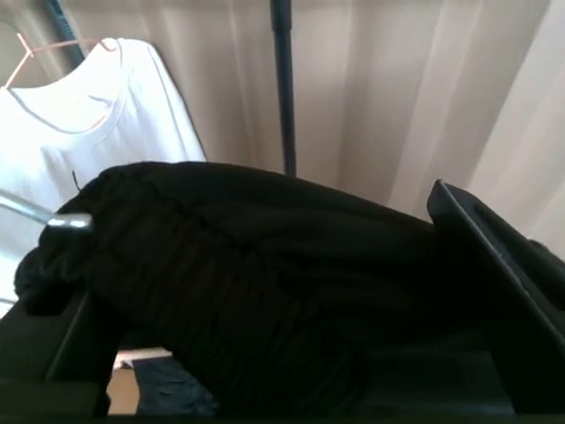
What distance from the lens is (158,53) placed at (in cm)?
65.1

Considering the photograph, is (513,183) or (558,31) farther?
(513,183)

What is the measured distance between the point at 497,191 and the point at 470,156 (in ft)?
0.49

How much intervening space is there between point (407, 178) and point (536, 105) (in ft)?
0.93

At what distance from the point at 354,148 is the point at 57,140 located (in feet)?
1.90

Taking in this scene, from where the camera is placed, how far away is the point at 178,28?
624 millimetres

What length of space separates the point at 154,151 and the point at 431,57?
516 mm

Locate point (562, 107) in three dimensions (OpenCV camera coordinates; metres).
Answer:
(0.495, -0.185, 0.695)

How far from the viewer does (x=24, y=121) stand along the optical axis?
474 millimetres

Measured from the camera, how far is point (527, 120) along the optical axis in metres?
0.72

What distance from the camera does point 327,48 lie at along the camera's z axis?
65.8cm

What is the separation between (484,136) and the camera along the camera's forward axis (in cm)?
77.0

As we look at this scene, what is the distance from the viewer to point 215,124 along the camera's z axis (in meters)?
0.79

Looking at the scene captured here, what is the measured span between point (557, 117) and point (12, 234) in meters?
0.92

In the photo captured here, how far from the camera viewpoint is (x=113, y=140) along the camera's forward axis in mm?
601

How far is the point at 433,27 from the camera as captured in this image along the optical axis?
60.7cm

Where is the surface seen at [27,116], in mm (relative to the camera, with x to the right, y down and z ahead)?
(-334, -126, 475)

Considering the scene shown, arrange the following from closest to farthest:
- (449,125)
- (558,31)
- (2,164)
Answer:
1. (2,164)
2. (558,31)
3. (449,125)

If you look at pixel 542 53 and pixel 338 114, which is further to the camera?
pixel 338 114

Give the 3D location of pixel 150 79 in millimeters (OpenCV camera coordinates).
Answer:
(-233, -231, 651)

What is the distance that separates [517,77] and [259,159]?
529mm

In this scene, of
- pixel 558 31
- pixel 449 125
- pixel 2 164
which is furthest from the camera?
pixel 449 125

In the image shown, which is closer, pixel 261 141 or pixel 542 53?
pixel 542 53
